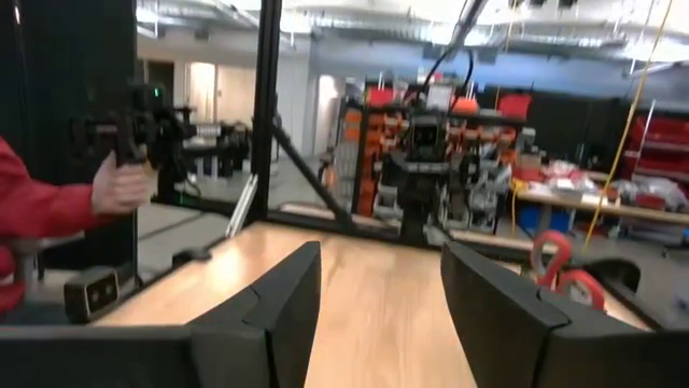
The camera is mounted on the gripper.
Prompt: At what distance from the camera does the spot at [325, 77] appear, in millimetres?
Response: Around 5060 millimetres.

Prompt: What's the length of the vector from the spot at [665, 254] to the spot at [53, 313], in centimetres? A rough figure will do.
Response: Just about 521 centimetres.

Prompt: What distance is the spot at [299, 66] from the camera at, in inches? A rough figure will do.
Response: The camera is 200 inches from the spot at [299, 66].

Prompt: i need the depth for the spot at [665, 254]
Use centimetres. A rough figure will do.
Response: The depth is 383 centimetres.

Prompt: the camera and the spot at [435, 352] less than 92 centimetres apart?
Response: yes

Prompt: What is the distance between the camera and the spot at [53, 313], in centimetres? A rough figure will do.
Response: Close to 69 centimetres.

